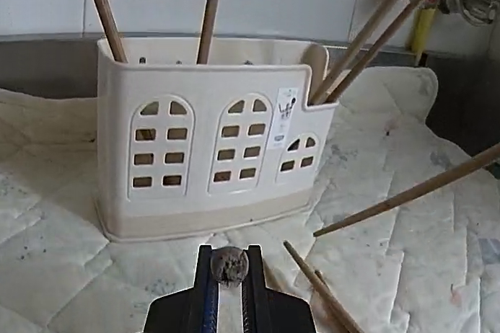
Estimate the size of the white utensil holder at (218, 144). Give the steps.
True span ≈ 15.7 cm
Edges: (216, 38), (216, 230)
Apparent span = 230 − 38 = 192 px
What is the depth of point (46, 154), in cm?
41.9
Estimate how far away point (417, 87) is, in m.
0.599
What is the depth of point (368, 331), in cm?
28.2
